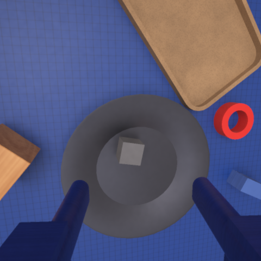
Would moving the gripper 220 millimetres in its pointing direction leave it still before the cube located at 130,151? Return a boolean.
False
